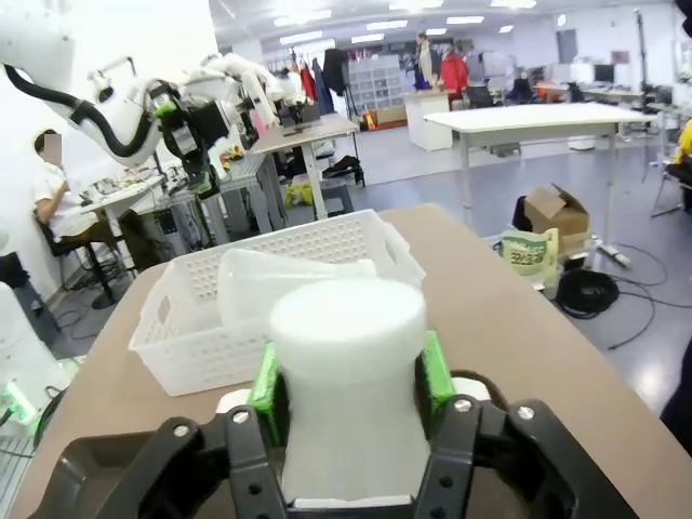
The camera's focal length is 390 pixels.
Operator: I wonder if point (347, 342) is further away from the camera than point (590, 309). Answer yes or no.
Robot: No
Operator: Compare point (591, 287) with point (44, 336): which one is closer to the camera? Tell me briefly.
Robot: Point (591, 287) is closer to the camera.
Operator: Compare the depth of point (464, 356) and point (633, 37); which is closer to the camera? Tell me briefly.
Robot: Point (464, 356) is the nearer one.
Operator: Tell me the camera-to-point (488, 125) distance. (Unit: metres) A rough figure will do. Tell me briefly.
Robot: It's 1.5 m away.
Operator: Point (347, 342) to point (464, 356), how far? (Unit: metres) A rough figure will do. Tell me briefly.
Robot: It comes to 0.3 m.
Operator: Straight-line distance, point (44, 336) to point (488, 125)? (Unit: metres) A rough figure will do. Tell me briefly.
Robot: That's roughly 3.0 m.
